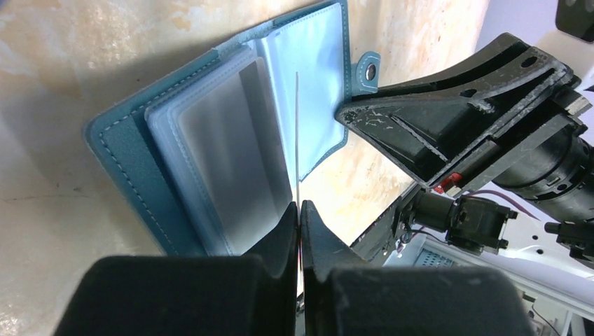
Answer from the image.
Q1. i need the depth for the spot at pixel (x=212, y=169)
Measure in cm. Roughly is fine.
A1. From the viewpoint of this photo, the spot at pixel (x=212, y=169) is 12 centimetres away.

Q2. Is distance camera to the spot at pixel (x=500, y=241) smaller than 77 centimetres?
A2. yes

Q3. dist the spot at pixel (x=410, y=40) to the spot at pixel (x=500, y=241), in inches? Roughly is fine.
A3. distance from the spot at pixel (x=410, y=40) to the spot at pixel (x=500, y=241) is roughly 13 inches

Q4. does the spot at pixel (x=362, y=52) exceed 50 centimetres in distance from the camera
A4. no

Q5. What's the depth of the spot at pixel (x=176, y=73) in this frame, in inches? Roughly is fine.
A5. The spot at pixel (x=176, y=73) has a depth from the camera of 4 inches.

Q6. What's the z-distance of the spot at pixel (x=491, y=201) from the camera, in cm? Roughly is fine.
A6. The depth of the spot at pixel (x=491, y=201) is 47 centimetres.

